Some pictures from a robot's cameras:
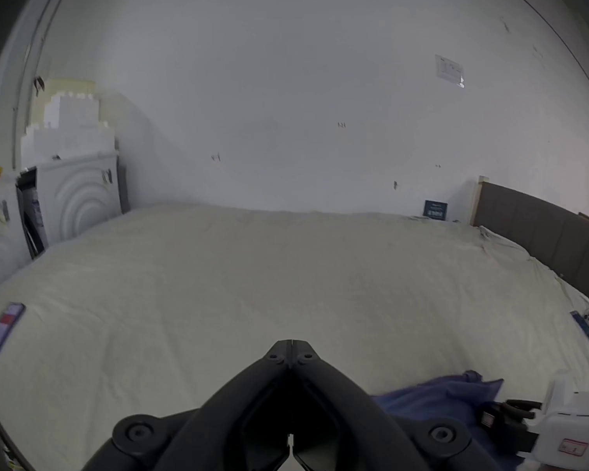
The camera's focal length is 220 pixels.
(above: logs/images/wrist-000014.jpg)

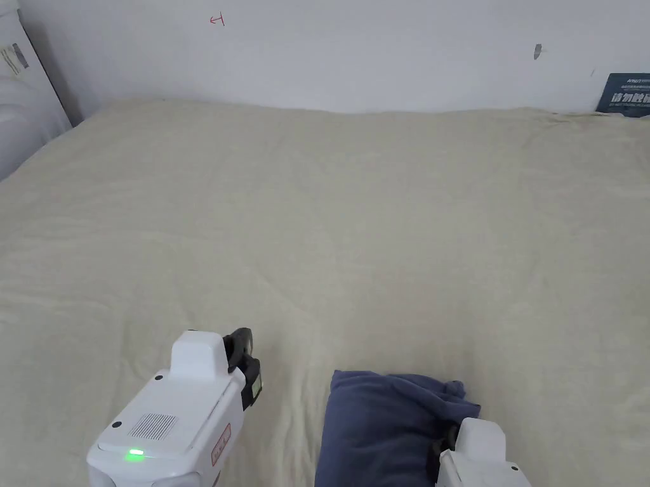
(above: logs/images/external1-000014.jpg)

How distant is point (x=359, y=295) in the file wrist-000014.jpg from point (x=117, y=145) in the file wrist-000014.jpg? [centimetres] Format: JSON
{"result_cm": 154.5}

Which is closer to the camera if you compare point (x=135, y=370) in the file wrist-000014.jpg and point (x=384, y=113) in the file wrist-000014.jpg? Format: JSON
{"result": "point (x=135, y=370) in the file wrist-000014.jpg"}

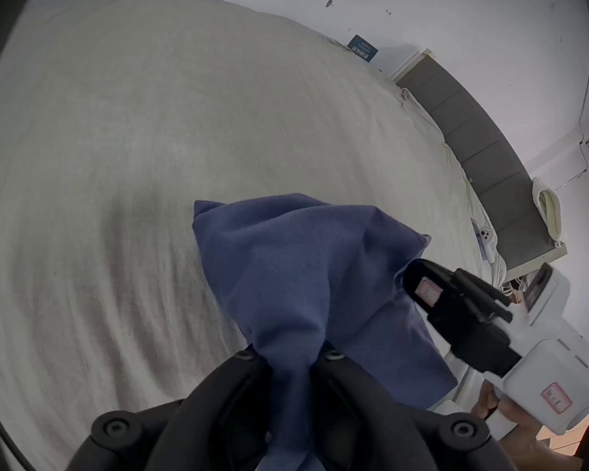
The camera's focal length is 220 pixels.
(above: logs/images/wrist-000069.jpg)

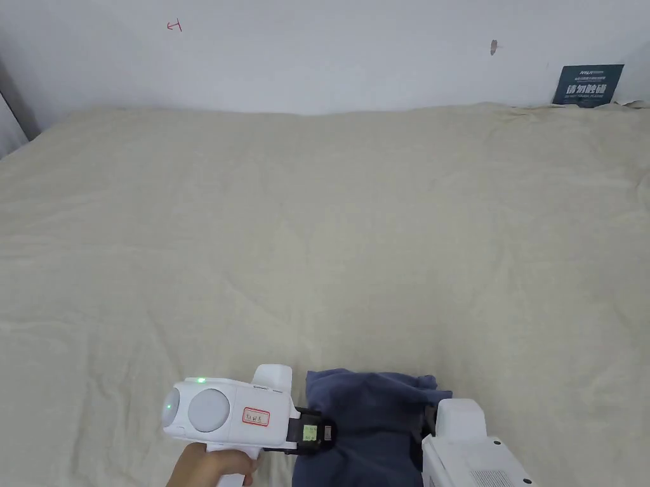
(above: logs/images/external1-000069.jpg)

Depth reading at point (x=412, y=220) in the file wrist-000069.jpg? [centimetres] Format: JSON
{"result_cm": 32.9}

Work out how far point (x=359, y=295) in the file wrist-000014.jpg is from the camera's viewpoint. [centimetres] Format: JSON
{"result_cm": 45.0}

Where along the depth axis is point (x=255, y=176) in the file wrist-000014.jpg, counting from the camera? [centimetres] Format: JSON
{"result_cm": 112.9}

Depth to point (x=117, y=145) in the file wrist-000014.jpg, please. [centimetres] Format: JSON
{"result_cm": 102.7}

